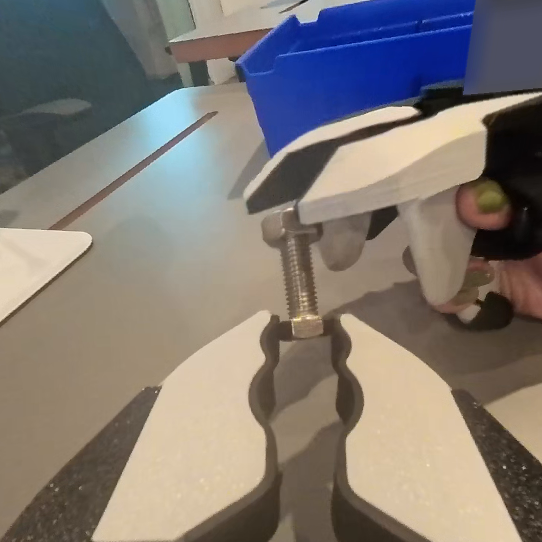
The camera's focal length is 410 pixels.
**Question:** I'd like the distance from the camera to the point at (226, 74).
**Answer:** Approximately 374.9 centimeters.

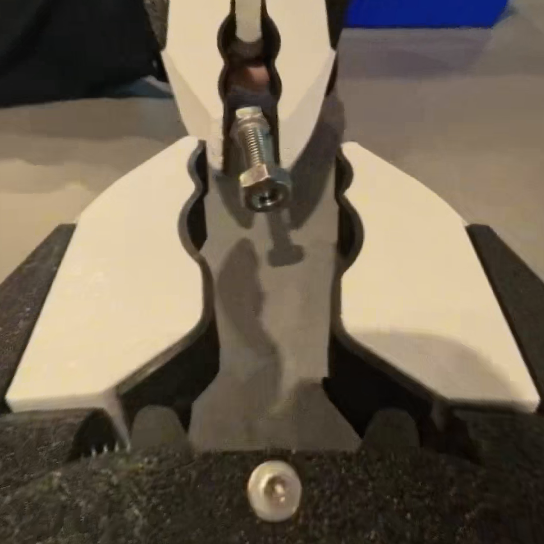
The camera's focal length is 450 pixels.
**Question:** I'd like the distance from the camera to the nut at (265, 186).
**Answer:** Approximately 14.1 centimeters.

